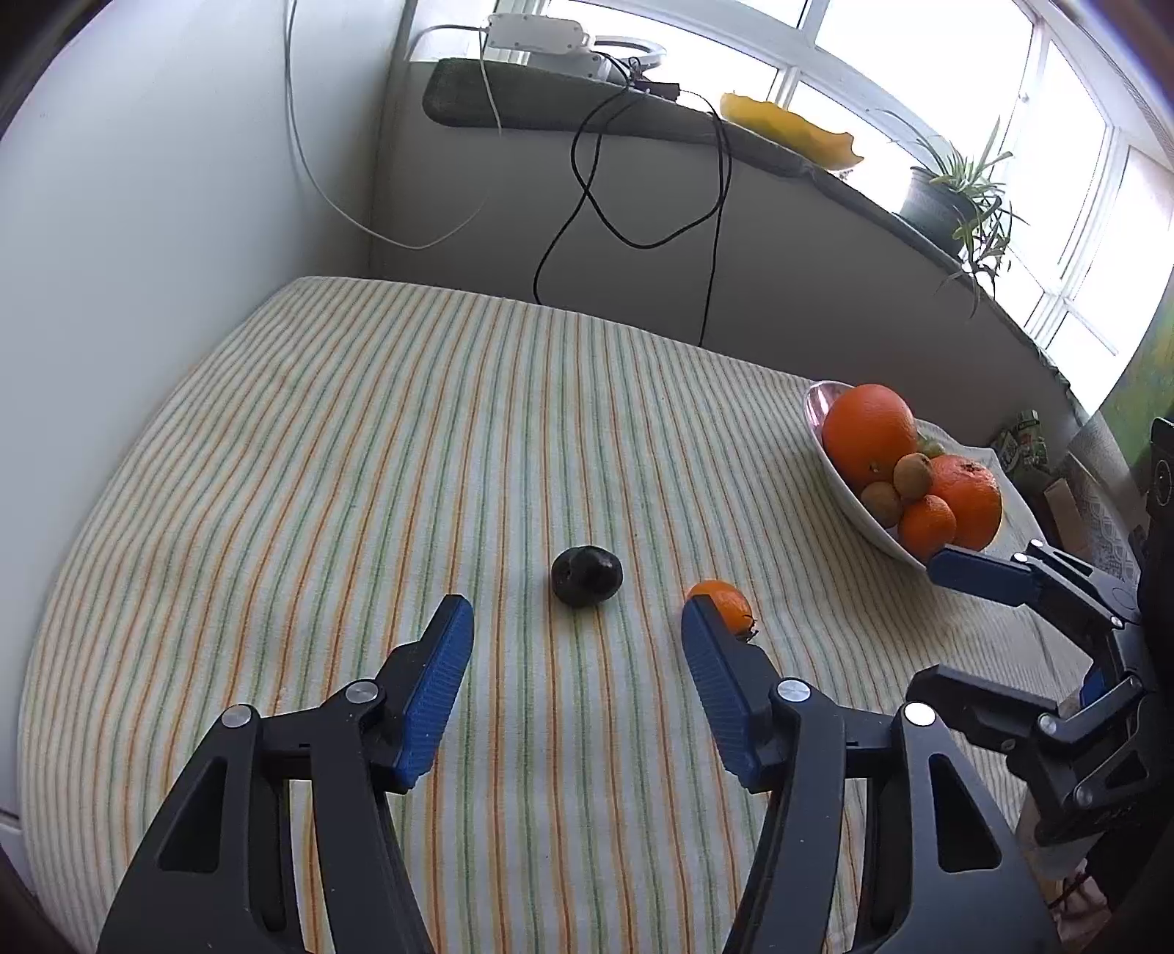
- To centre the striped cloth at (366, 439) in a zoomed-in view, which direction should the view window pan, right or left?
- left
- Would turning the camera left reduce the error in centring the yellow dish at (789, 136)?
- no
